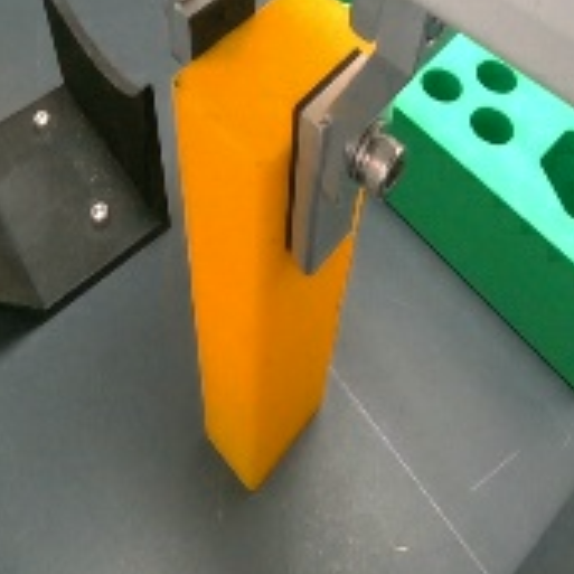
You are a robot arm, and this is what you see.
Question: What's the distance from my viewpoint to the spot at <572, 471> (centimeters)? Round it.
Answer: 25 cm.

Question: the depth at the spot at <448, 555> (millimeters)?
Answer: 227 mm.

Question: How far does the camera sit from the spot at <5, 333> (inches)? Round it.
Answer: 10 in.

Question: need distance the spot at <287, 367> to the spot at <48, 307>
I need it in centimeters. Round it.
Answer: 14 cm.

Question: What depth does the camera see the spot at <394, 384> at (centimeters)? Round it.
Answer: 26 cm.

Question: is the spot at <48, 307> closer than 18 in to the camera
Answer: Yes.

